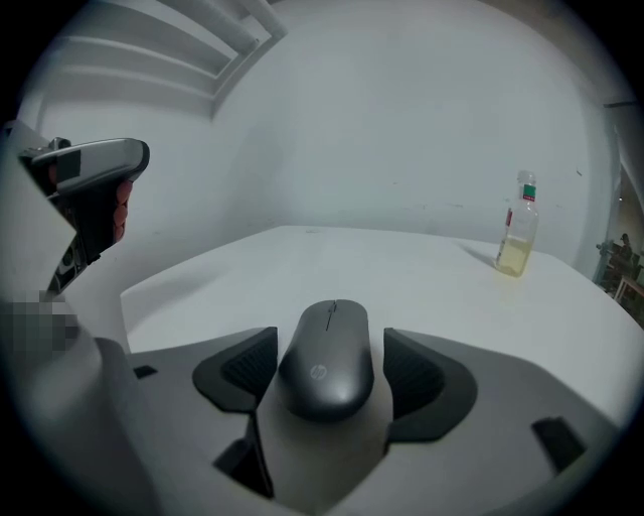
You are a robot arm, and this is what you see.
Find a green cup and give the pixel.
There isn't a green cup in this view.
Give the pixel coordinates of a dark grey computer mouse.
(325, 375)
Estimate the camera's range to the surface at (353, 197). Answer in a sentence.
In camera coordinates, the surface at (353, 197) has a depth of 58.7 centimeters.
